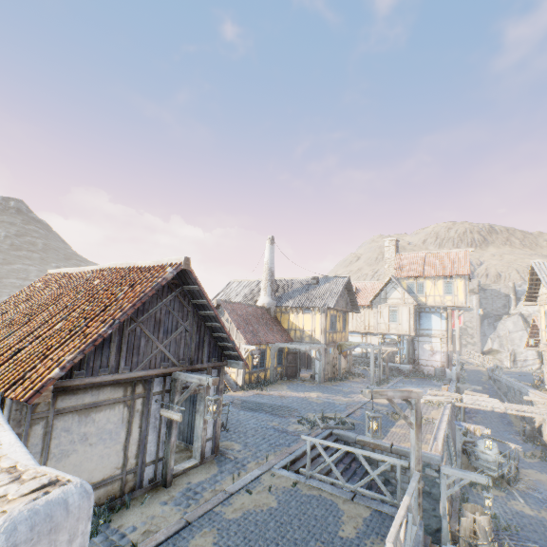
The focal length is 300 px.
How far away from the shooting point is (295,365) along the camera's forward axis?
972 inches

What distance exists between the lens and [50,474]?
90.0 inches

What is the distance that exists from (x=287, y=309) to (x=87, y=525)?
24.3m

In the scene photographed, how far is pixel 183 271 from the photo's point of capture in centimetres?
825

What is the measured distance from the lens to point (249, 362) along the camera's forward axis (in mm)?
20708

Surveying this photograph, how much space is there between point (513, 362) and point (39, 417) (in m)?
67.3

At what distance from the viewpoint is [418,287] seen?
102ft

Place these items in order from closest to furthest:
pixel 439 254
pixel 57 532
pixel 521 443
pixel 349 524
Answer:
pixel 57 532, pixel 349 524, pixel 521 443, pixel 439 254

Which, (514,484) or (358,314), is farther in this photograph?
(358,314)

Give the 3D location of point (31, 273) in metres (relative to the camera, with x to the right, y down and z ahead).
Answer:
(-56.79, 0.35, 71.93)

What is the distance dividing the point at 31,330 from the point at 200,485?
597 centimetres

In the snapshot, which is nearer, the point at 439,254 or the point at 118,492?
the point at 118,492

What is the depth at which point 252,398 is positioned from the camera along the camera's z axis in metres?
17.7

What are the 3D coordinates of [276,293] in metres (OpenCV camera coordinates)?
(0.33, 1.98, 28.02)

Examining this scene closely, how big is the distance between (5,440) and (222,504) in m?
5.68

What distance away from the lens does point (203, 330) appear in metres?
9.32

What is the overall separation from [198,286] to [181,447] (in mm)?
6187

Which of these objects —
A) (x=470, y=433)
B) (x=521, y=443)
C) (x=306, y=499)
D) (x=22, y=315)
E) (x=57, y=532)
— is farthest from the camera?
(x=521, y=443)

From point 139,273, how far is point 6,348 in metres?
3.37

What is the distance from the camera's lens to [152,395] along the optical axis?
26.2 ft

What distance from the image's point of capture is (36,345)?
264 inches

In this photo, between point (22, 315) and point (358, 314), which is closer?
point (22, 315)

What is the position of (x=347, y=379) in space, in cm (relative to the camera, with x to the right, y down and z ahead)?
(632, 914, 2573)
